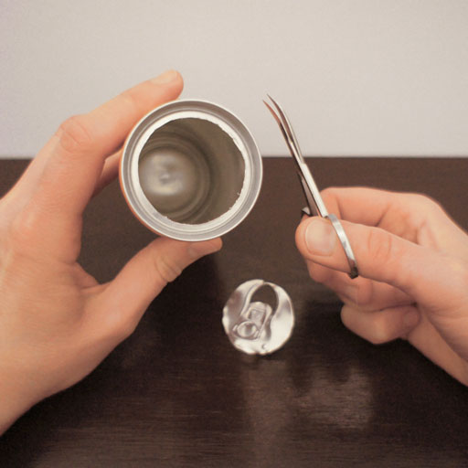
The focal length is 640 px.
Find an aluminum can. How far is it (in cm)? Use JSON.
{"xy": [191, 171], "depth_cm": 26.5}
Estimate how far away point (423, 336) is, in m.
0.276
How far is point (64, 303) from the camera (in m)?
0.247
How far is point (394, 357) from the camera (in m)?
0.275
